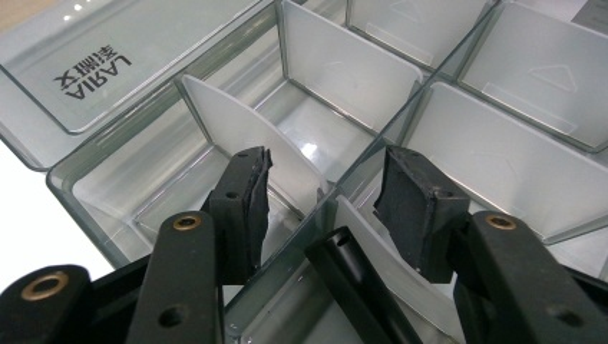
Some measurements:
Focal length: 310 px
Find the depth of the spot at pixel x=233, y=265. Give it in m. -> Estimated at 0.069 meters.
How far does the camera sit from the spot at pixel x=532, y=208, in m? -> About 0.105 meters.
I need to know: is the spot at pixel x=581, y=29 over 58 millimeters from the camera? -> yes
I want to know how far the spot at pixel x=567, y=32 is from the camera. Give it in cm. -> Roughly 10.4 centimeters from the viewpoint.
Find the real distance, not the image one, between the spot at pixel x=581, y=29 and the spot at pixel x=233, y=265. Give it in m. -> The distance is about 0.131 meters.
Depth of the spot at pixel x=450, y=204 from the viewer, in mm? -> The spot at pixel x=450, y=204 sits about 64 millimeters away.
